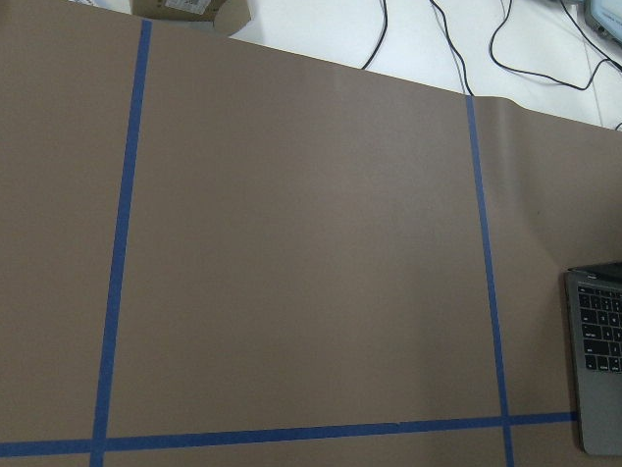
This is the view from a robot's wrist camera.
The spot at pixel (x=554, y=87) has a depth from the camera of 84.7 cm.
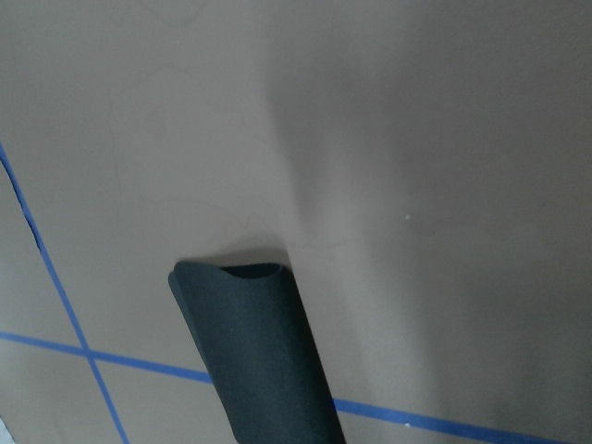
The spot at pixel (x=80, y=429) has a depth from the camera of 45.5 cm.
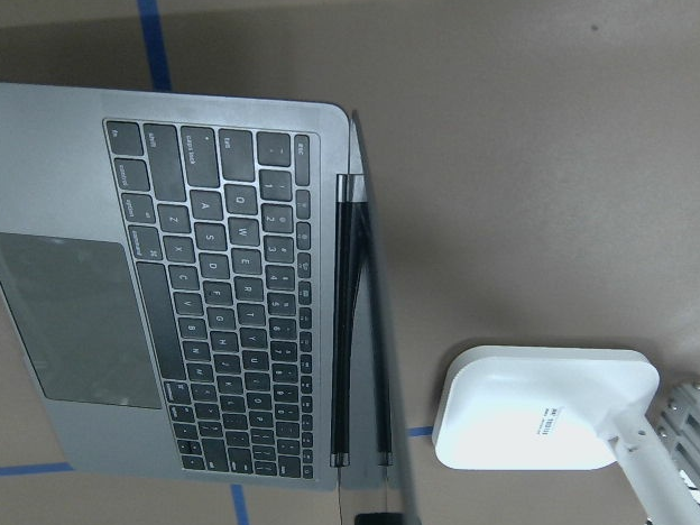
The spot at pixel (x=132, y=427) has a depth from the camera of 29.2 cm.
